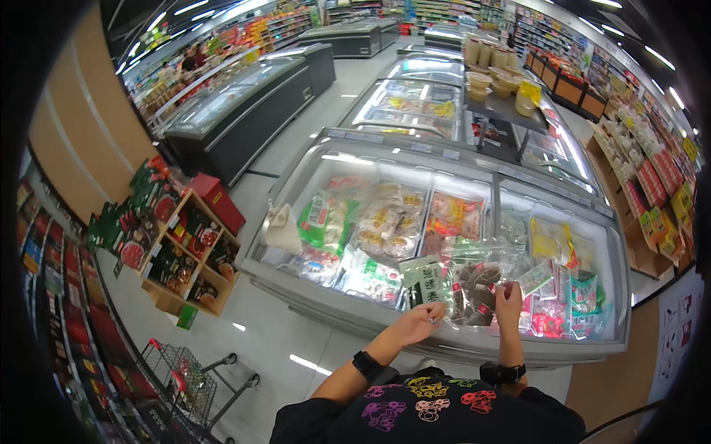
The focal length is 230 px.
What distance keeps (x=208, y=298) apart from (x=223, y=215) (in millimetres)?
687

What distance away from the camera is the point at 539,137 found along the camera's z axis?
1350 mm

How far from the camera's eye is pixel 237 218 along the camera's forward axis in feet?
5.781

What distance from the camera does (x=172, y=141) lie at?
6.055ft

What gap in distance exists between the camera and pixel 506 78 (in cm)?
78.6

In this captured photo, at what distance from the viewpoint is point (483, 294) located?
442 mm

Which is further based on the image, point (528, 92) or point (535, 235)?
point (535, 235)

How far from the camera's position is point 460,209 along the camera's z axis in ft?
3.384

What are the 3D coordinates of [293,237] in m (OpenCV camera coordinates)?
(-0.252, 0.059, 0.790)

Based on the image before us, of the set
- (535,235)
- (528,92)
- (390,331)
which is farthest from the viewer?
(535,235)

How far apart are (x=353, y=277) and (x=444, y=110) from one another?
4.989 feet

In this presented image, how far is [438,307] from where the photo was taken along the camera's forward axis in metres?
0.400

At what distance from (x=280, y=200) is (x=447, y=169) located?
74.4cm

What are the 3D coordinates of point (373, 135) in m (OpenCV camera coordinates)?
(0.050, -0.424, 1.073)

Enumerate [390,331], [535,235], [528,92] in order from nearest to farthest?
1. [390,331]
2. [528,92]
3. [535,235]

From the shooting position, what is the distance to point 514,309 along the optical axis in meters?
0.363

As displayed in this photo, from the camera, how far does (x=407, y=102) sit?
169.9 cm

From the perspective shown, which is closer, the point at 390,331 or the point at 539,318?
the point at 390,331

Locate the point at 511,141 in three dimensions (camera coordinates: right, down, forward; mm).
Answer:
(812, -438, 1010)

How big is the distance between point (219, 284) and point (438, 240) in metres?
1.670

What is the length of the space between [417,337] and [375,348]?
0.285 ft

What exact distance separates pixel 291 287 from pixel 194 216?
1062 mm
